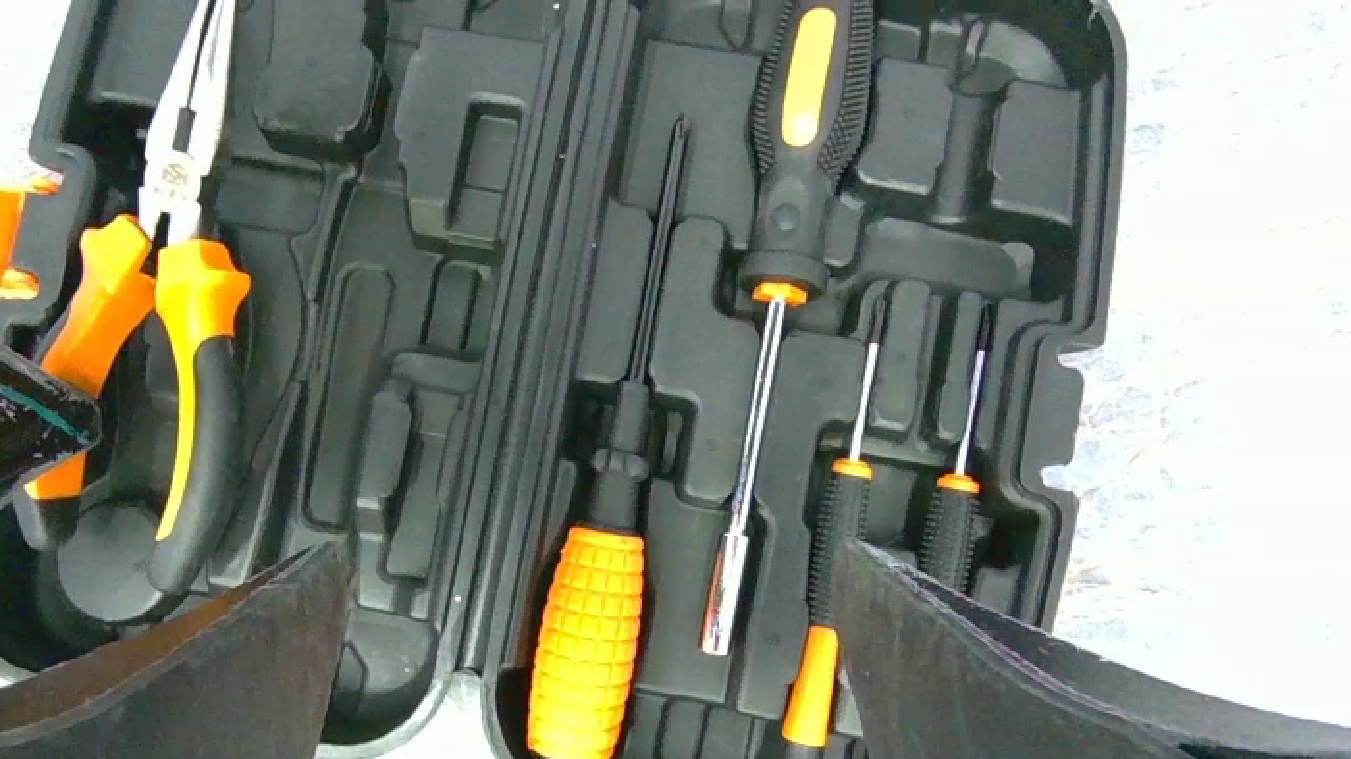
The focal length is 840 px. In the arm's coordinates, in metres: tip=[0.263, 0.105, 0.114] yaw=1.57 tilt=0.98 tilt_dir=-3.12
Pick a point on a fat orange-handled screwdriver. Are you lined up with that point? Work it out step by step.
Fat orange-handled screwdriver: at (596, 596)
Spot straight below the gripper: (601, 555)
Gap right in the picture ≈ -0.002 m
Gap up in the picture ≈ -0.010 m
Picture right, in the arm's axes = (cos(yaw), sin(yaw)) = (cos(1.57), sin(1.57)) = (0.001, 1.000)
Picture up, in the arm's axes = (-sin(yaw), cos(yaw)) = (-1.000, 0.001)
Move = gap right * picture right + gap up * picture up = -0.002 * (0.001, 1.000) + (-0.010) * (-1.000, 0.001) = (0.010, -0.002) m
New position = tip + move = (0.263, 0.105) + (0.010, -0.002) = (0.273, 0.103) m
Distance to move = sqrt(0.010^2 + (-0.002)^2) = 0.010 m
Lined up (within 0.02 m)? 0.010 < 0.02, so yes
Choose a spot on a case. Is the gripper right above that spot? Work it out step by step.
Case: at (448, 126)
Spot straight below the gripper: (601, 555)
Gap right in the picture ≈ -0.044 m
Gap up in the picture ≈ 0.123 m
Picture right, in the arm's axes = (cos(yaw), sin(yaw)) = (cos(1.57), sin(1.57)) = (0.001, 1.000)
Picture up, in the arm's axes = (-sin(yaw), cos(yaw)) = (-1.000, 0.001)
Move = gap right * picture right + gap up * picture up = -0.044 * (0.001, 1.000) + 0.123 * (-1.000, 0.001) = (-0.123, -0.044) m
New position = tip + move = (0.263, 0.105) + (-0.123, -0.044) = (0.140, 0.061) m
Distance to move = sqrt((-0.123)^2 + (-0.044)^2) = 0.131 m
Lined up (within 0.02 m)? 0.131 >= 0.02, so no
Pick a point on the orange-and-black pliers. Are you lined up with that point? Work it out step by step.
Orange-and-black pliers: at (199, 287)
Spot straight below the gripper: (601, 555)
Gap right in the picture ≈ -0.101 m
Gap up in the picture ≈ 0.068 m
Picture right, in the arm's axes = (cos(yaw), sin(yaw)) = (cos(1.57), sin(1.57)) = (0.001, 1.000)
Picture up, in the arm's axes = (-sin(yaw), cos(yaw)) = (-1.000, 0.001)
Move = gap right * picture right + gap up * picture up = -0.101 * (0.001, 1.000) + 0.068 * (-1.000, 0.001) = (-0.068, -0.101) m
New position = tip + move = (0.263, 0.105) + (-0.068, -0.101) = (0.195, 0.004) m
Distance to move = sqrt((-0.068)^2 + (-0.101)^2) = 0.122 m
Lined up (within 0.02 m)? 0.122 >= 0.02, so no
